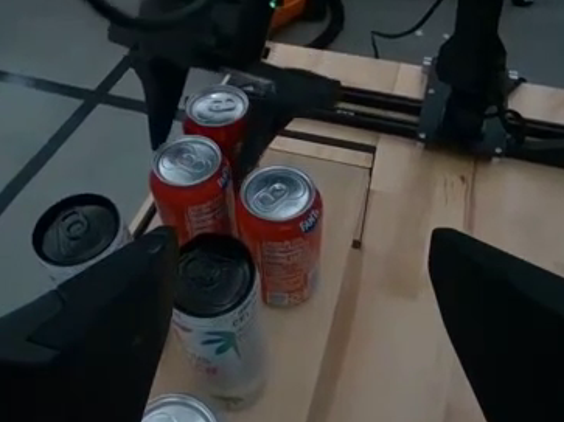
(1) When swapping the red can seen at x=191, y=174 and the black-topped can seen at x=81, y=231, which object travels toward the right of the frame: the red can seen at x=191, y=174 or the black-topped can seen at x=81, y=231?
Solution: the black-topped can
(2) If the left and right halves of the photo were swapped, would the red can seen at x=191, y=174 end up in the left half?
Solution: no
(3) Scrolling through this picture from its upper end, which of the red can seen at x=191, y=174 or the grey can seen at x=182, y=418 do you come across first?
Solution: the red can
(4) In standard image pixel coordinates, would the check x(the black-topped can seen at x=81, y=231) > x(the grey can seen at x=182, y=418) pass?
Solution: no
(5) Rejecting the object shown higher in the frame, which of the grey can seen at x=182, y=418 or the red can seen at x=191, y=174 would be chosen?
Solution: the grey can
